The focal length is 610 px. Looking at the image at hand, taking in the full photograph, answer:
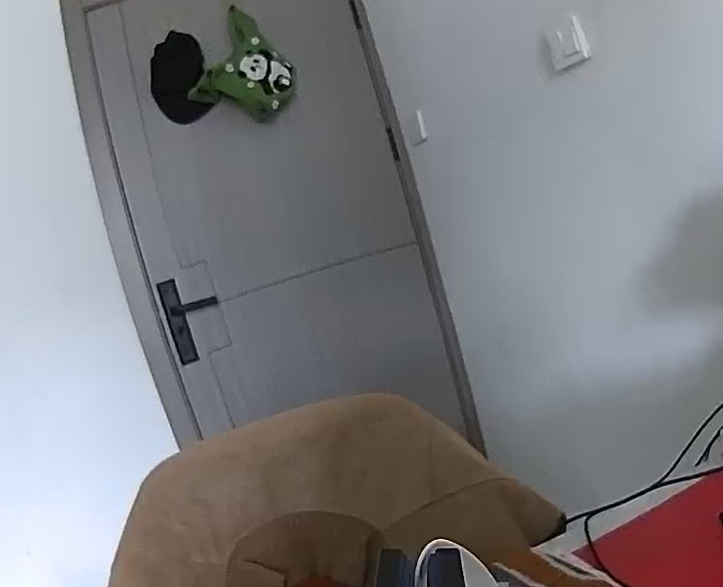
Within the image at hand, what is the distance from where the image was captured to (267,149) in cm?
167.4

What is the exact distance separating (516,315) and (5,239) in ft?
4.494

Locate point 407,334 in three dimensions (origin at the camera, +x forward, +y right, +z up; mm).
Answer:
(1808, 138, -123)

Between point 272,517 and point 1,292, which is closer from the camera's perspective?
point 272,517

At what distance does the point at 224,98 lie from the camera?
5.271ft

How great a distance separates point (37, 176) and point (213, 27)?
2.102ft

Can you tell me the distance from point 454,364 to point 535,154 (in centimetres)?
81.8

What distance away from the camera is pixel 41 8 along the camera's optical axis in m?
1.466

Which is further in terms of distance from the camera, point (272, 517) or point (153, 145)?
point (153, 145)

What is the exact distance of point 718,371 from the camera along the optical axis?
2.832 ft

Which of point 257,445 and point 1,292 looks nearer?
point 257,445

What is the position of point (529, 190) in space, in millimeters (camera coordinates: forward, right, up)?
(1261, 354, 230)

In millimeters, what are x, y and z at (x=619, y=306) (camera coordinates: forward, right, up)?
(1079, 485, -12)

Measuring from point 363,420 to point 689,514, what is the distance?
380mm

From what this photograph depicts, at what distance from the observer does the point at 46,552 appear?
146.5cm

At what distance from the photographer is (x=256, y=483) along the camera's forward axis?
68.1 centimetres

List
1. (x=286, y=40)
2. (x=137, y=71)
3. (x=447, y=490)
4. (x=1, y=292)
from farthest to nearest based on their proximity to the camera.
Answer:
(x=286, y=40) > (x=137, y=71) > (x=1, y=292) > (x=447, y=490)

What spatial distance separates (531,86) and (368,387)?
39.13 inches

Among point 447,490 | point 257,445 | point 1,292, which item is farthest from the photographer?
point 1,292

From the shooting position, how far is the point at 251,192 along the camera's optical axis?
1663mm

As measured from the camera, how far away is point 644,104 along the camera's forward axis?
2.879 ft

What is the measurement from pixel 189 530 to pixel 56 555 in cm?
116.1

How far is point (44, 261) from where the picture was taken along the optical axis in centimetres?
148.9
